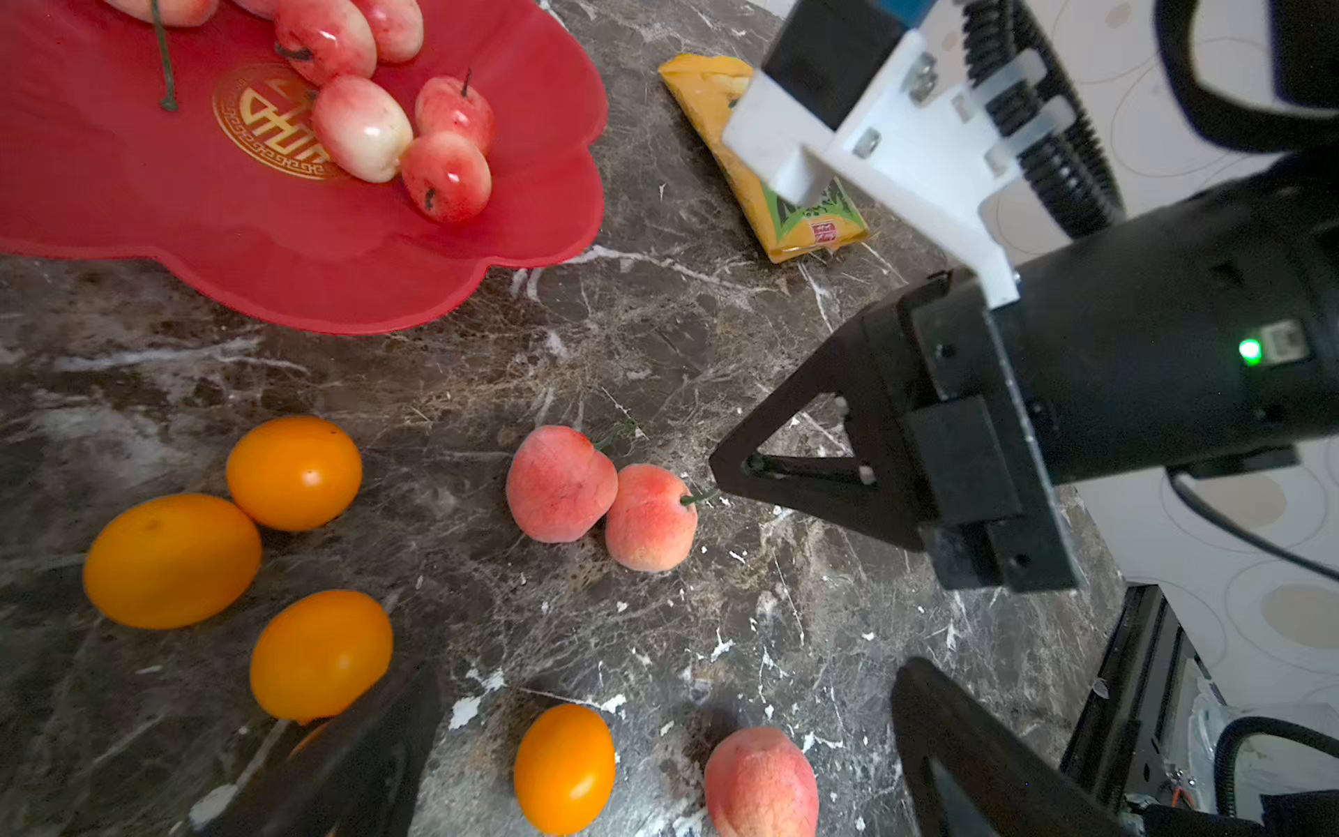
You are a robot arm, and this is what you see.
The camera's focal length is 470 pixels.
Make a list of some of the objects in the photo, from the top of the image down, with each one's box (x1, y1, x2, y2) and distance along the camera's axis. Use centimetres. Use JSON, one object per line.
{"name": "pink peach", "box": [274, 0, 377, 86], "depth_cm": 19.4}
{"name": "pink peach", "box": [415, 73, 496, 157], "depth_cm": 21.2}
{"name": "pink peach", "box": [312, 76, 414, 183], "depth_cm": 18.7}
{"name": "pink peach", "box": [400, 133, 492, 223], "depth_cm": 20.1}
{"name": "orange tomato", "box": [226, 416, 362, 531], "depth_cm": 13.9}
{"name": "pink peach", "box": [506, 425, 619, 543], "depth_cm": 17.0}
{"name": "pink peach", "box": [605, 465, 698, 572], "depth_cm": 18.5}
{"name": "orange tomato", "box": [83, 494, 262, 629], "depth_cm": 11.8}
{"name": "orange tomato", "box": [250, 590, 393, 723], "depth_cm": 12.5}
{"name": "orange tomato", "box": [514, 704, 615, 835], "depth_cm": 14.6}
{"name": "pink peach", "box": [705, 727, 819, 837], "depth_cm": 16.9}

